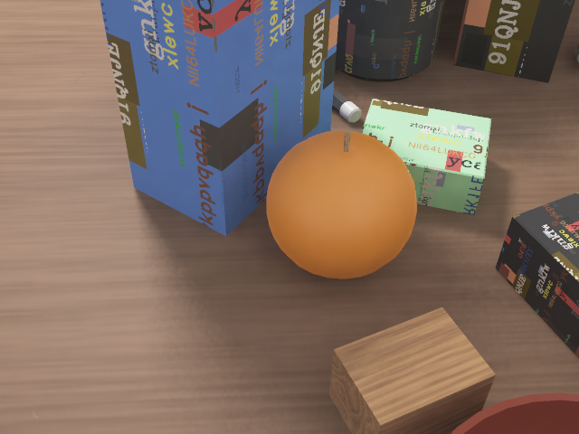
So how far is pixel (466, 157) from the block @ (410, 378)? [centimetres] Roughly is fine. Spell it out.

fourteen centimetres

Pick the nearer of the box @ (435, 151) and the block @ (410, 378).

the block

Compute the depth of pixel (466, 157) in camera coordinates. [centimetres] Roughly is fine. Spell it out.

thirty-six centimetres

